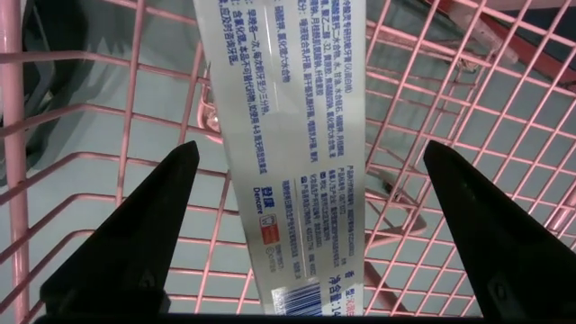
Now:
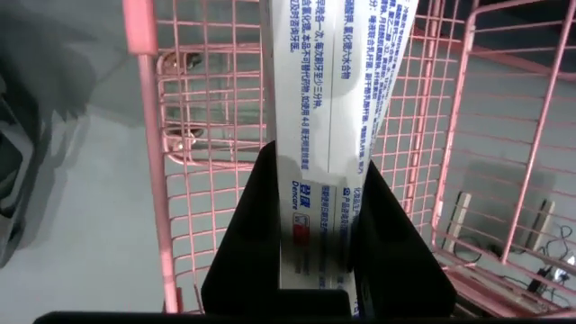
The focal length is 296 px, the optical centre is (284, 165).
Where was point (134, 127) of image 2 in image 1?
[179, 81]
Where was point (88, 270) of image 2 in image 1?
[93, 212]
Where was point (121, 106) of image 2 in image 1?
[171, 54]
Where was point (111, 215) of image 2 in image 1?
[128, 166]
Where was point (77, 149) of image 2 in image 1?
[115, 87]
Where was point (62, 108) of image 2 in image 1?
[111, 38]
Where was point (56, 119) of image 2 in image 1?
[102, 47]
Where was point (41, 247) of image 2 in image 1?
[56, 174]
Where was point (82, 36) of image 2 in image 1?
out of view
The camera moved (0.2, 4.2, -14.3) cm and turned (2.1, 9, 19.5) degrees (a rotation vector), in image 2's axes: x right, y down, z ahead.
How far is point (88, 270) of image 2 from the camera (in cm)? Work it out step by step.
Same point in image 1: (93, 212)
Lens distortion: small
With the camera's turn undone = (93, 212) rotated by (-2.1, -9, -19.5) degrees = (51, 307)
Disparity in x = 51 − 88 = -37 px
Pixels from centre = 51 − 284 = -233 px
Depth = (focal length × move right − pixels from centre × move ahead) / disparity = (296 × 0.2 − (-233) × (-14.3)) / (-37) = (59.2 − 3331.9) / (-37) = -3272.7 / (-37) = 88.5 cm
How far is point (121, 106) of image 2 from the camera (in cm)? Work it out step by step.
Same point in image 1: (171, 54)
Lens distortion: small
With the camera's turn undone = (171, 54) rotated by (-2.1, -9, -19.5) degrees = (84, 112)
Disparity in x = 84 − 121 = -37 px
Pixels from centre = 84 − 284 = -200 px
Depth = (focal length × move right − pixels from centre × move ahead) / disparity = (296 × 0.2 − (-200) × (-14.3)) / (-37) = (59.2 − 2860) / (-37) = -2800.8 / (-37) = 75.7 cm
